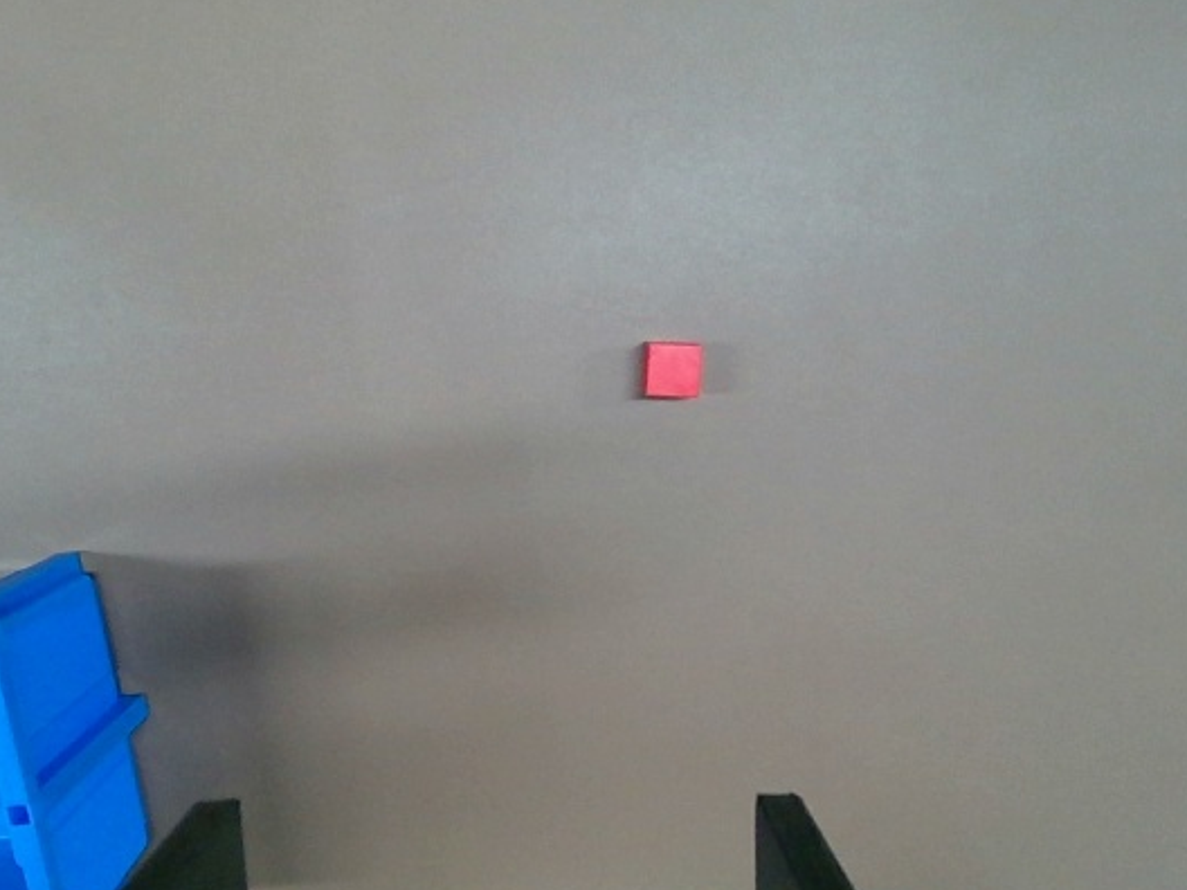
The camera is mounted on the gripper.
the small bright red cube est. width = 3.7 cm
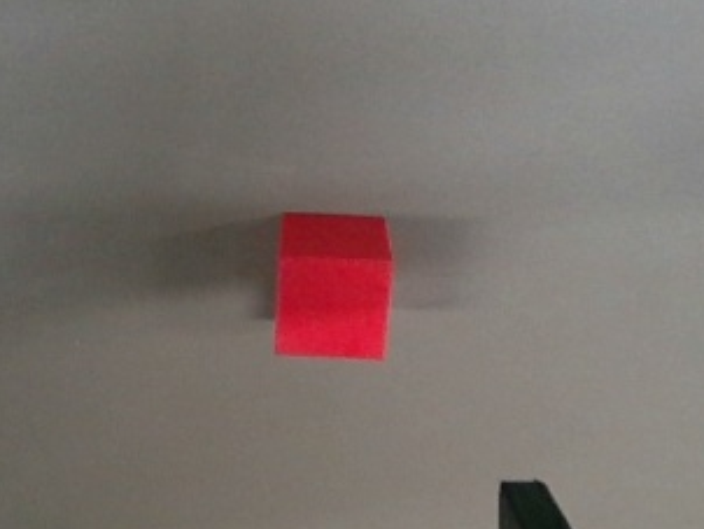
the red cube est. width = 3.5 cm
